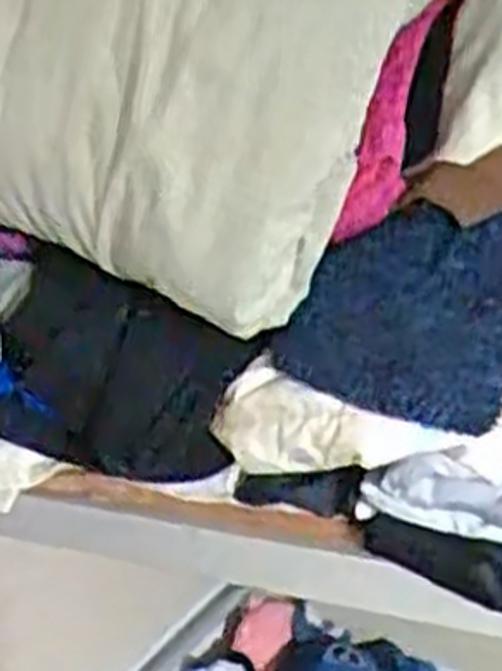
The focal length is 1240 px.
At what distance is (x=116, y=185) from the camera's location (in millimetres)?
934

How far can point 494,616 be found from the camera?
922 millimetres

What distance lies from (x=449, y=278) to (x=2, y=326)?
1.472ft

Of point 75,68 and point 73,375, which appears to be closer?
point 75,68

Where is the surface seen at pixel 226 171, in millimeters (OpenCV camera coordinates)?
(-17, -117, 901)

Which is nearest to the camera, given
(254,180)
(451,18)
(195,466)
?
(254,180)

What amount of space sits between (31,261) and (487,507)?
48.8 cm

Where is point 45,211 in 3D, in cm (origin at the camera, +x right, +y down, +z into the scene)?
(-16.1, -9.7, 98.3)

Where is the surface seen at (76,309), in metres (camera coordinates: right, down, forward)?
(-0.159, -0.023, 1.133)

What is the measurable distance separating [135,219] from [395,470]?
0.274 metres

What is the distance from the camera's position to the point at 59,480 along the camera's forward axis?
1.138 metres

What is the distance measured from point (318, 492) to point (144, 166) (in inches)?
11.69

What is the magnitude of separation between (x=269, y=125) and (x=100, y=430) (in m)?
0.373

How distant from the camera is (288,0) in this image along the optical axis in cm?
85.7

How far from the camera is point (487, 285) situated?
89.3cm

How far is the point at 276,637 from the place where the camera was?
2121mm

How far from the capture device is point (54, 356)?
1148mm

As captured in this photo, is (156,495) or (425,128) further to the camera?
(156,495)

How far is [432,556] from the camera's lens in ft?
3.134

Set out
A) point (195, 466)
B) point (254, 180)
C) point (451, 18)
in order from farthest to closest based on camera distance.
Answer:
point (195, 466) → point (451, 18) → point (254, 180)

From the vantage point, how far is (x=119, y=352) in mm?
1115

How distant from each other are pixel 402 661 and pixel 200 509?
3.606 feet

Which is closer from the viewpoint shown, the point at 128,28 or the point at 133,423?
the point at 128,28
